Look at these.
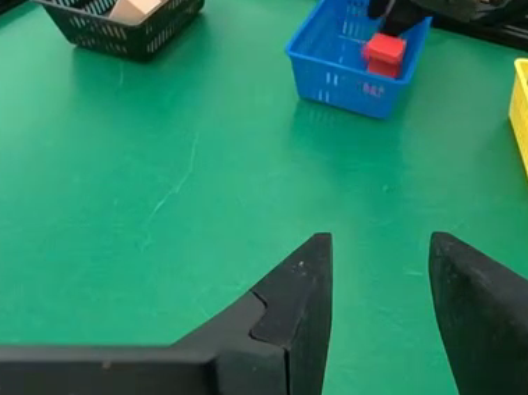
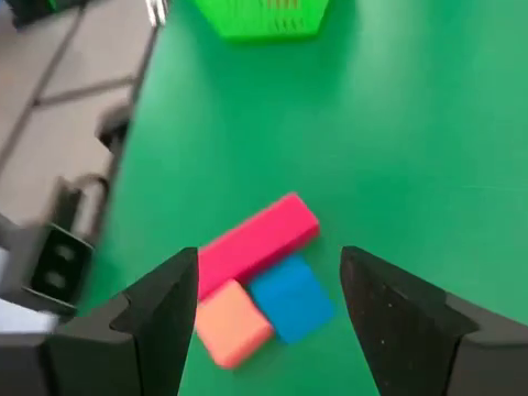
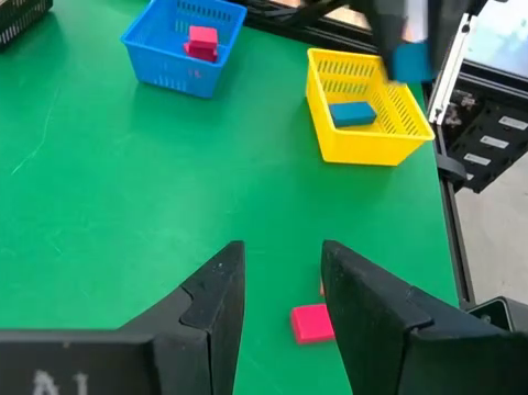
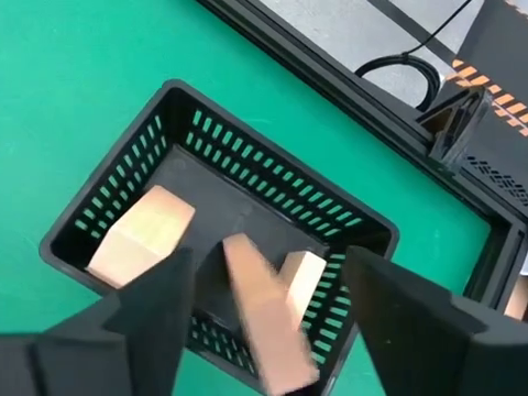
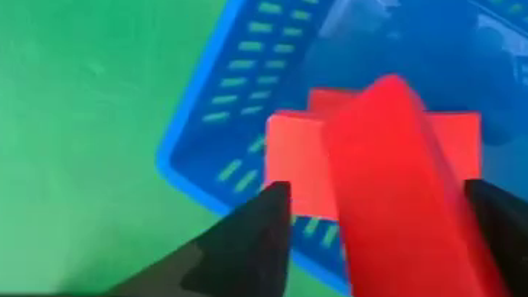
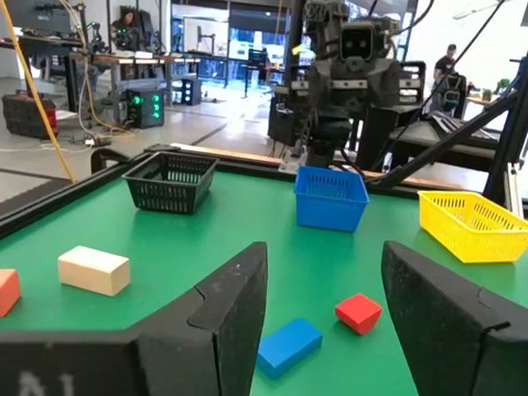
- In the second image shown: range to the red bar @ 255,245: 19.0 cm
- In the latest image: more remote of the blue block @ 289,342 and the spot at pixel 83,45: The spot at pixel 83,45
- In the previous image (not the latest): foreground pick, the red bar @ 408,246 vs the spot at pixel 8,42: The red bar @ 408,246
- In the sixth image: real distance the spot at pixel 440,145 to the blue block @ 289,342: 54.5 cm
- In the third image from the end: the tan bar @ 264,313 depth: 18.4 cm
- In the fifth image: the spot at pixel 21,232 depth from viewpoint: 26.2 cm
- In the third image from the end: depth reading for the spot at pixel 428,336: 6.8 cm
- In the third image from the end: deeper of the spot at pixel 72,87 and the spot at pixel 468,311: The spot at pixel 72,87
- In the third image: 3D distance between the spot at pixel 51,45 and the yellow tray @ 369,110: 40.3 cm
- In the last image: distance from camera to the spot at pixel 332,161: 73.9 cm
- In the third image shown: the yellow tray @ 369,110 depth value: 45.8 cm
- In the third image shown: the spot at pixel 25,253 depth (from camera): 27.0 cm
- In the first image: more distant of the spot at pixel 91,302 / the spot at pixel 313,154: The spot at pixel 313,154
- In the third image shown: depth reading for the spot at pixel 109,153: 34.9 cm
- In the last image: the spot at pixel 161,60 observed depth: 418.3 cm
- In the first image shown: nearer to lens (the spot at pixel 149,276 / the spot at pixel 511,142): The spot at pixel 149,276
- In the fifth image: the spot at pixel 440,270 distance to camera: 7.3 cm
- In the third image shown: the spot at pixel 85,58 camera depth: 42.7 cm
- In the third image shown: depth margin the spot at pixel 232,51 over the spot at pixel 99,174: 17.7 cm
